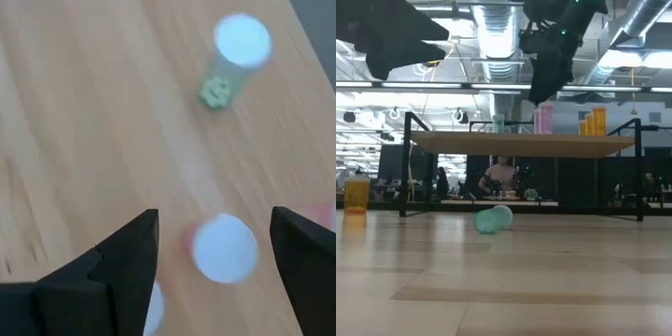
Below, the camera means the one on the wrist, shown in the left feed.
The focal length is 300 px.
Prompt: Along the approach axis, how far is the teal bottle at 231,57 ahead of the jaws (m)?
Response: about 0.053 m

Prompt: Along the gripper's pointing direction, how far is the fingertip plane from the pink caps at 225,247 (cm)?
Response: about 0.7 cm

